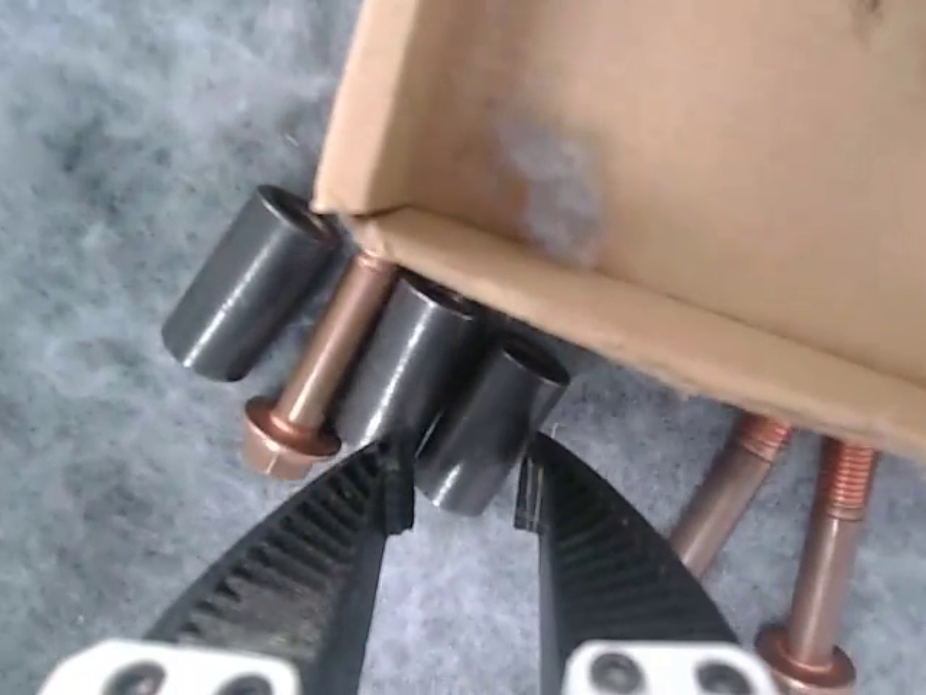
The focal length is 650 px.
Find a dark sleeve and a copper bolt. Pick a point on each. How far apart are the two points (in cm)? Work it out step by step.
Dark sleeve: at (485, 420), depth: about 13.3 cm
Copper bolt: at (311, 382), depth: about 13.4 cm
Offset across the image: about 3.7 cm
Depth offset = 13.4 - 13.3 = 0.1 cm
Straight-line distance = sqrt(offset across the image^2 + depth offset^2) = sqrt(3.7^2 + 0.1^2) = 3.7 cm
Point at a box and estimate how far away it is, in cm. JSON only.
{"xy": [608, 310], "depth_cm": 10.5}
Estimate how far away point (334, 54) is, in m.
0.131
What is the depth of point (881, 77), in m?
0.120
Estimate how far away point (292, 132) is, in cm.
13.4
